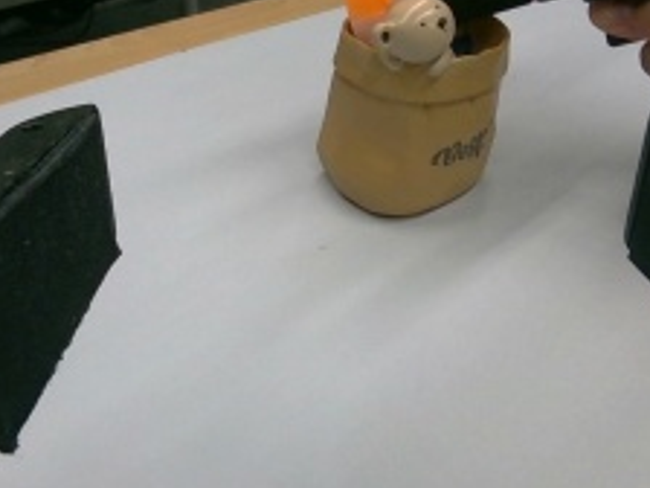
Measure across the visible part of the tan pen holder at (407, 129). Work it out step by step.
Physical size: about 7.6 cm
Opposite edges: (326, 116), (494, 116)
Size in the image = 494 - 326 = 168 px
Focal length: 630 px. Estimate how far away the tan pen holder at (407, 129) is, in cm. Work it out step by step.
Distance = focal length * physical size / size in the image = 630 * 7.6 / 168 = 28.5 cm
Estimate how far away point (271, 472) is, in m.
0.192
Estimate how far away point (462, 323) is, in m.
0.243
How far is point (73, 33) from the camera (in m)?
1.991
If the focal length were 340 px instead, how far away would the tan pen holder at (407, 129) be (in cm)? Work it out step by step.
Distance = focal length * physical size / size in the image = 340 * 7.6 / 168 = 15.4 cm
